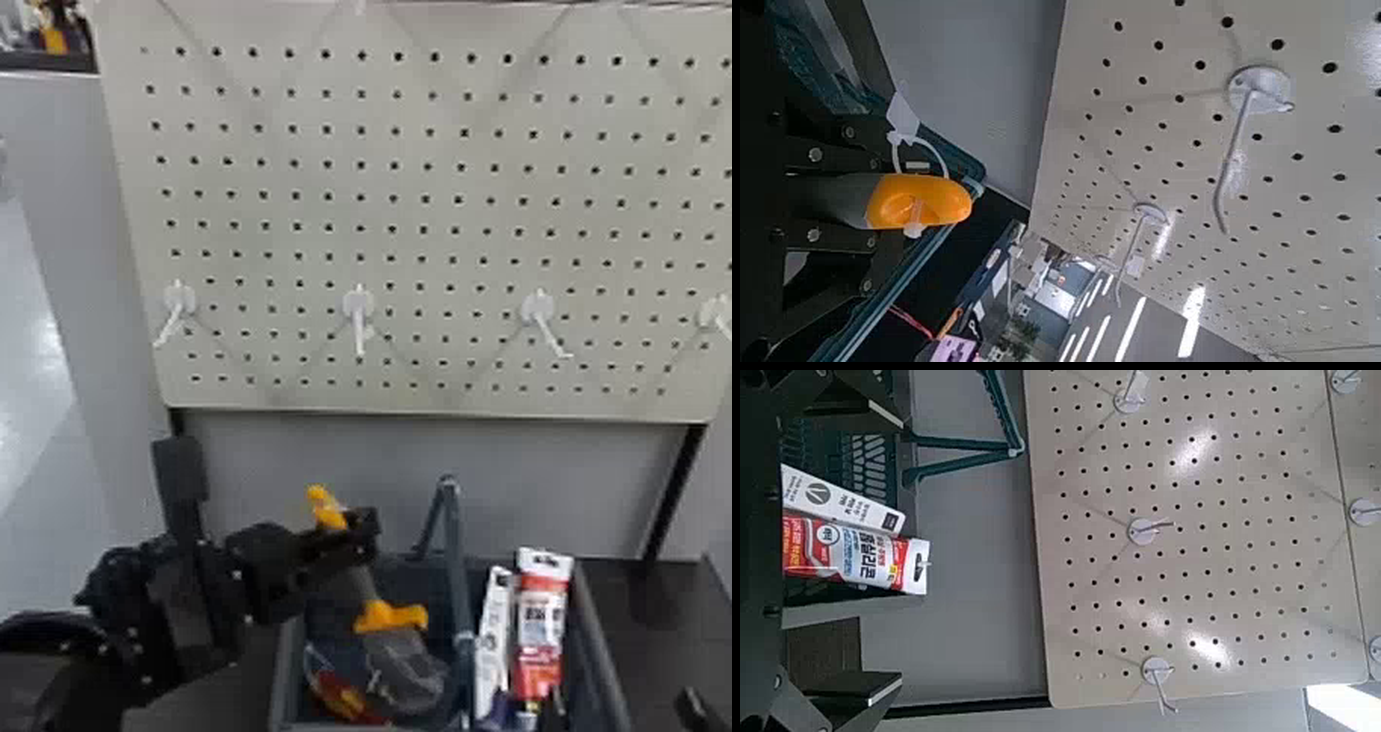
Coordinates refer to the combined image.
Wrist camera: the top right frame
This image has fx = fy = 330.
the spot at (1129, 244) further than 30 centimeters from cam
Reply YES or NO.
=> YES.
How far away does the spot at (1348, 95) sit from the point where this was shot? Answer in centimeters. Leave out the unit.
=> 17.6
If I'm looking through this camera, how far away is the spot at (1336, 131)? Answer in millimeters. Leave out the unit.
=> 193
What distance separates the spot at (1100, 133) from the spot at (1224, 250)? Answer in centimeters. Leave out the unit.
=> 17.8
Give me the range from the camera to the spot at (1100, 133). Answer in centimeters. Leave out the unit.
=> 29.2
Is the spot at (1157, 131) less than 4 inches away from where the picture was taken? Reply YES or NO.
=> NO.
